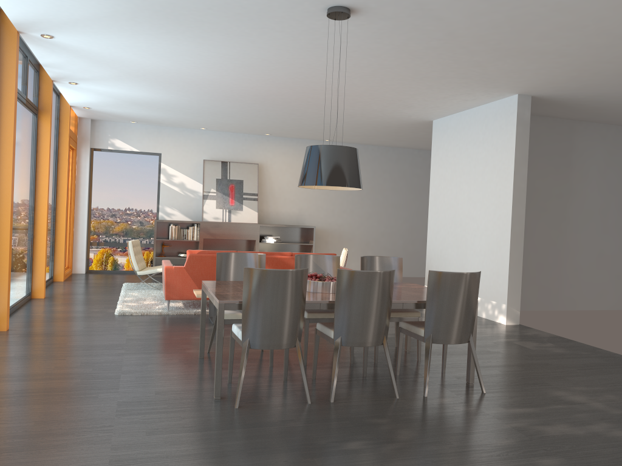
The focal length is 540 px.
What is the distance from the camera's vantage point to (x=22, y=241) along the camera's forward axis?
7.18 metres

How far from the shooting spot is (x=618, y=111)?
810cm

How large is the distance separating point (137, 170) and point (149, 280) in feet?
8.16

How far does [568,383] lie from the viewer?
4666mm

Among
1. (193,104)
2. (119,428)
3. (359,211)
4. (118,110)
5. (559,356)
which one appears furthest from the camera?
(359,211)

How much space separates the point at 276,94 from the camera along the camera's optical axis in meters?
8.01

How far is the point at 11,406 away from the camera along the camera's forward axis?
354 cm

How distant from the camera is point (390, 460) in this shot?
9.83ft

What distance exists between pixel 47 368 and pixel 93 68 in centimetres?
415

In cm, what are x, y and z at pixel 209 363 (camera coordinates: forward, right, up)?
(480, -90, -120)

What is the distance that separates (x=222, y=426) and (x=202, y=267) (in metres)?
3.80

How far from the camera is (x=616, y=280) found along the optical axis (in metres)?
9.23

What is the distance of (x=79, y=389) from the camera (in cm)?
393

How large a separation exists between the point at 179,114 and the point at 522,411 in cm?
802

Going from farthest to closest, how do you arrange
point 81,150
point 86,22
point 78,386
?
point 81,150
point 86,22
point 78,386

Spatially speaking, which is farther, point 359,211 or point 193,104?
point 359,211

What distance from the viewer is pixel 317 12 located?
15.6ft

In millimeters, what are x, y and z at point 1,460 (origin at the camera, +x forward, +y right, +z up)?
(2790, -1603, -1206)

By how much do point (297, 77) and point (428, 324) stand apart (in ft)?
13.1

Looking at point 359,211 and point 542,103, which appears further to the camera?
point 359,211

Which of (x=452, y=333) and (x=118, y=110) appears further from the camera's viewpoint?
(x=118, y=110)

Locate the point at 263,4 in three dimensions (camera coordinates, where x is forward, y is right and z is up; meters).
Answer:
(4.62, -0.41, 1.92)

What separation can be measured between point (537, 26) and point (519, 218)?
3.15 m
